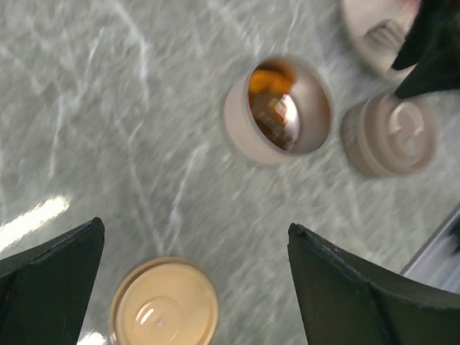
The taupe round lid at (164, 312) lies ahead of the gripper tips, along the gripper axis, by 3.1 centimetres.
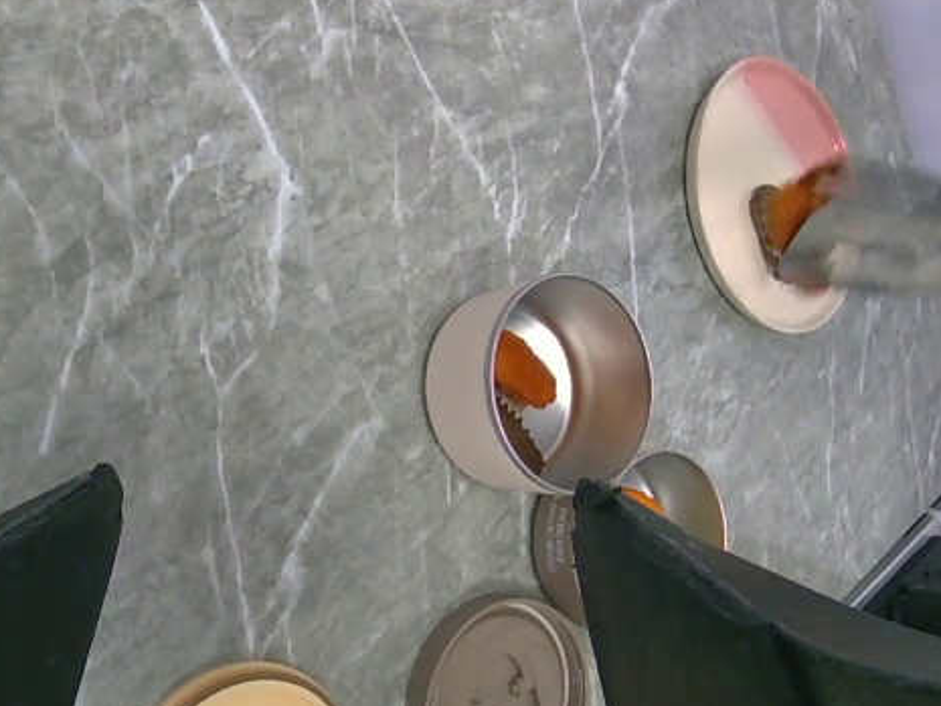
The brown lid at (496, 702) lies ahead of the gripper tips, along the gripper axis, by 7.1 centimetres.
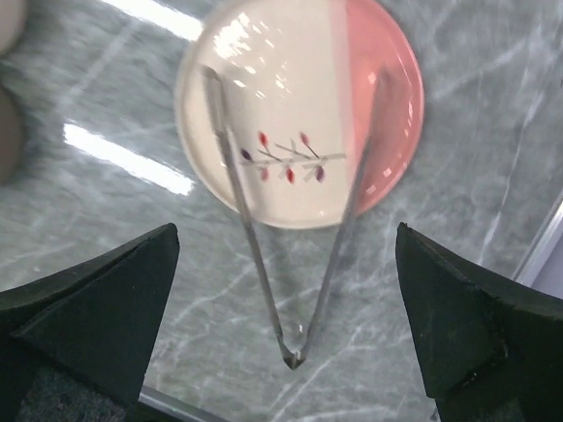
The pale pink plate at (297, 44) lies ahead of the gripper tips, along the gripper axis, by 21.6 centimetres.
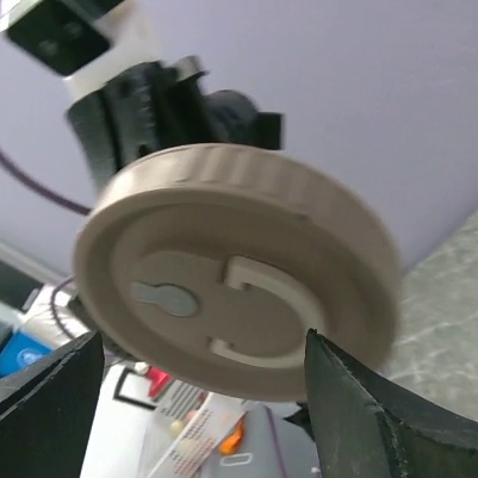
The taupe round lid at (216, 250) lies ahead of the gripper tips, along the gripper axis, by 2.1 centimetres.
